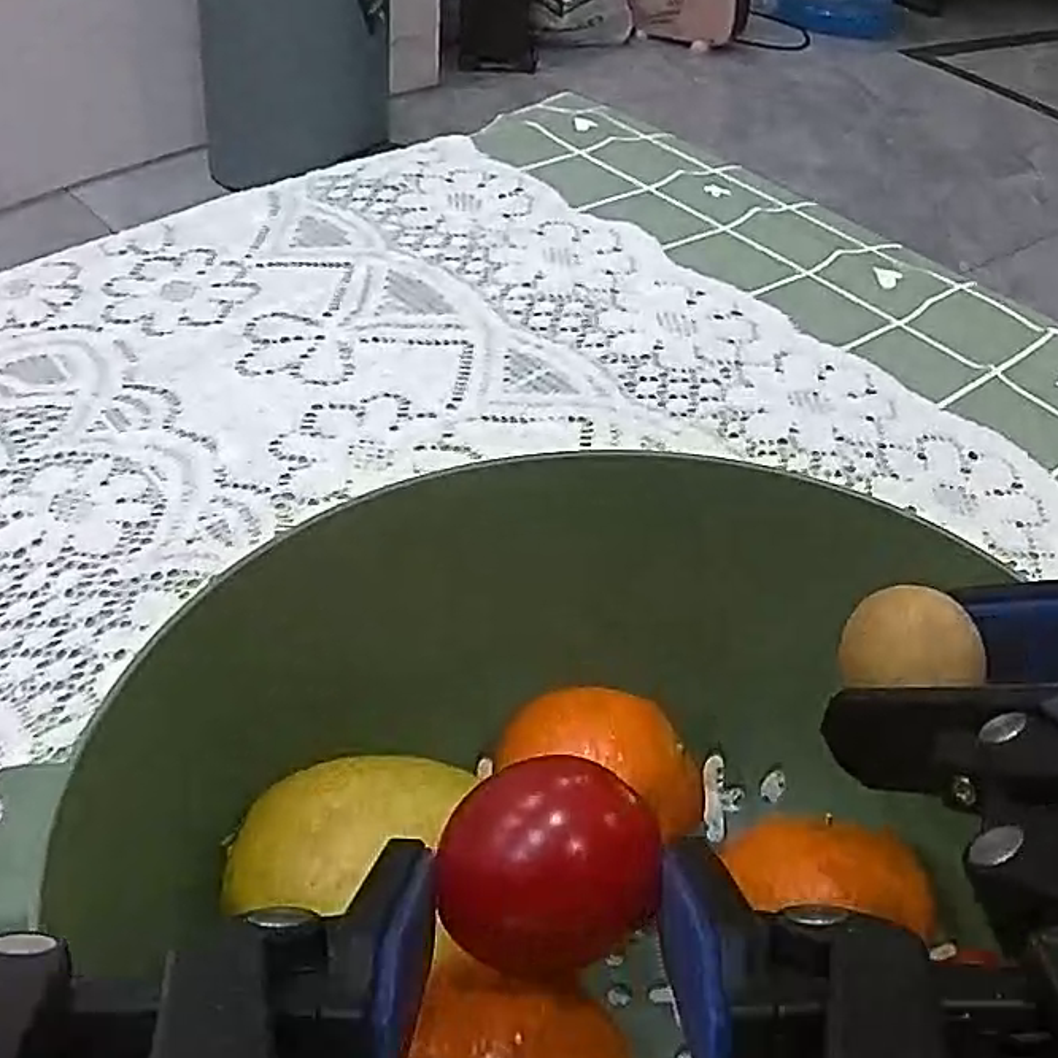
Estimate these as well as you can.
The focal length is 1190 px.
For the yellow-green fruit at (334,830), the stationary target, which direction must the green bowl at (555,544) be moved horizontally in the image? -> Left.
which way does the green bowl at (555,544) move in the image to get to the yellow-green fruit at (334,830), up or down? -> Down.
Is the yellow-green fruit at (334,830) sitting left or right of the red round fruit at (550,863) in the photo? -> Left.
Suppose the fingers open to 4.1 cm. Is the red round fruit at (550,863) too wide to slip between them? (Y/N) -> N.
Along the camera's depth axis, is the red round fruit at (550,863) closer or farther than the green bowl at (555,544)? -> Closer.
The red round fruit at (550,863) won't move. To reach it, does the green bowl at (555,544) go up or down in the image? -> Down.
